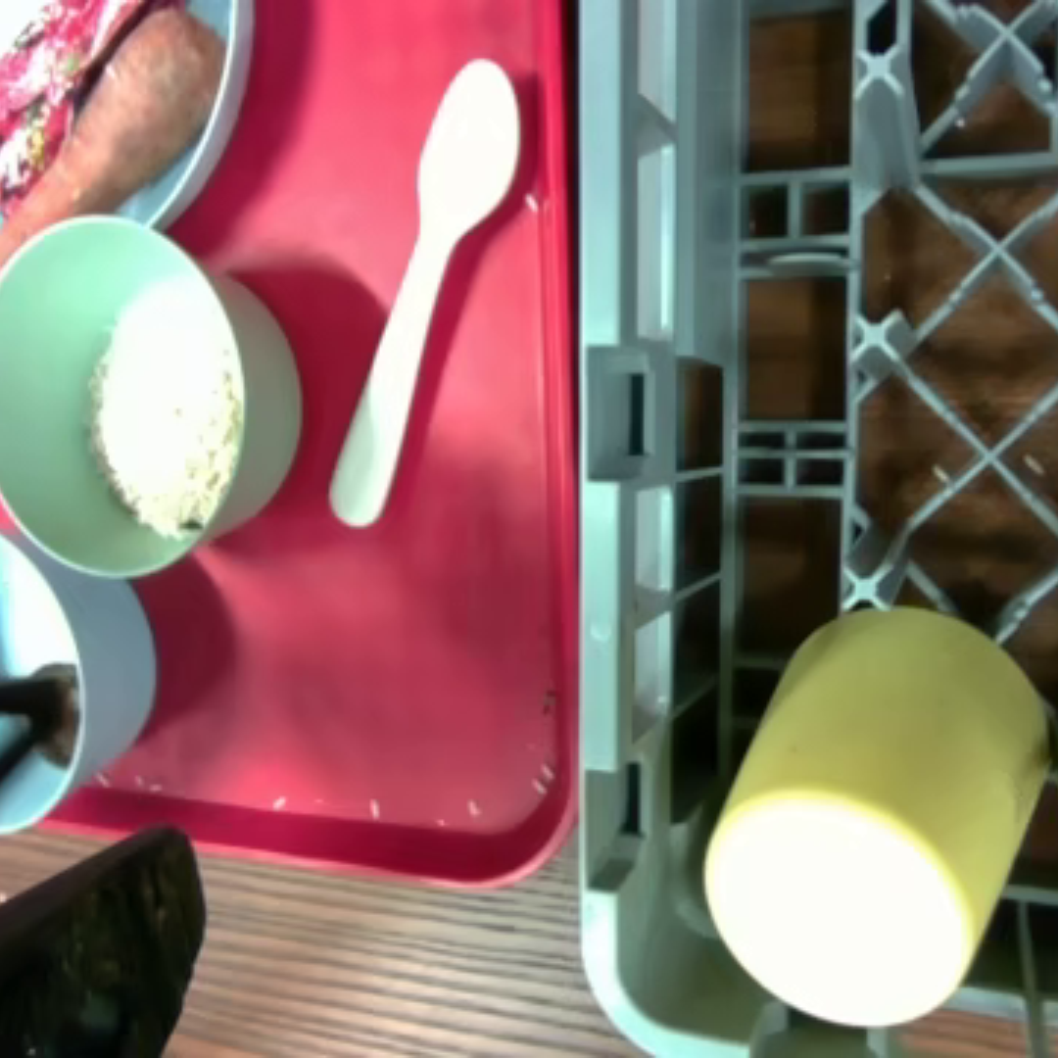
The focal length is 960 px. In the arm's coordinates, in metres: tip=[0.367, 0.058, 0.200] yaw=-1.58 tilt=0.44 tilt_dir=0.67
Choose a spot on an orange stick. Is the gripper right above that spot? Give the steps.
Orange stick: pixel (98, 163)
Where the gripper would land: (837, 583)
Offset right in the picture ~ -0.246 m
Offset up in the picture ~ 0.135 m
Picture right, in the arm's axes = (cos(yaw), sin(yaw)) = (cos(-1.58), sin(-1.58)) = (-0.009, -1.000)
Picture up, in the arm's axes = (-sin(yaw), cos(yaw)) = (1.000, -0.009)
Move = offset right * picture right + offset up * picture up = -0.246 * (-0.009, -1.000) + 0.135 * (1.000, -0.009) = (0.137, 0.245) m
Target = tip + move = (0.367, 0.058) + (0.137, 0.245) = (0.504, 0.303) m
Distance to move = sqrt(0.137**2 + 0.245**2) = 0.281 m
Lined up (within 0.02 m)? 0.281 >= 0.02, so no
